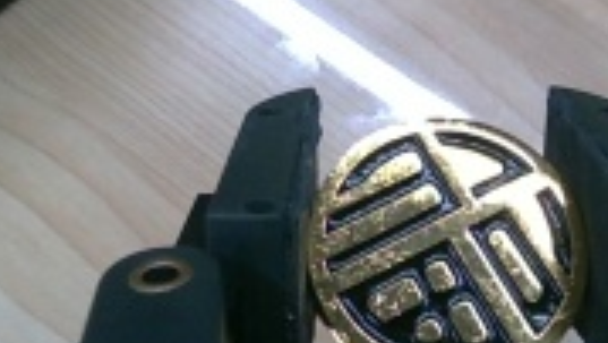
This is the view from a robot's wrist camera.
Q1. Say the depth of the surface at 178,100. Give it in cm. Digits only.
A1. 21.5

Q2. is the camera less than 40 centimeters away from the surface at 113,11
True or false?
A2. true

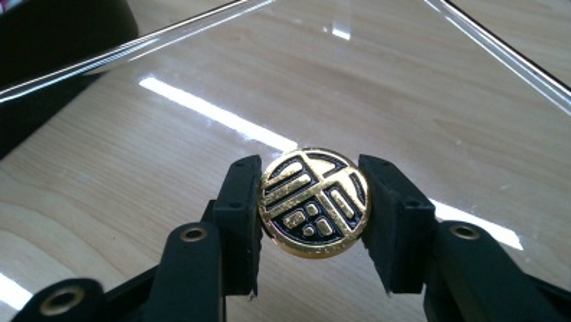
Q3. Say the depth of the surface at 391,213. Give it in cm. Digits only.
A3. 7.3

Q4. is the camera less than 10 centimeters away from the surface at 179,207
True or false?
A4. false

